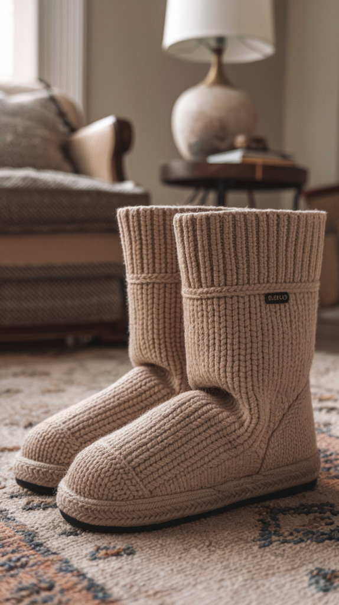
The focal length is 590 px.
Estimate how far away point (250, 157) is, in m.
1.742
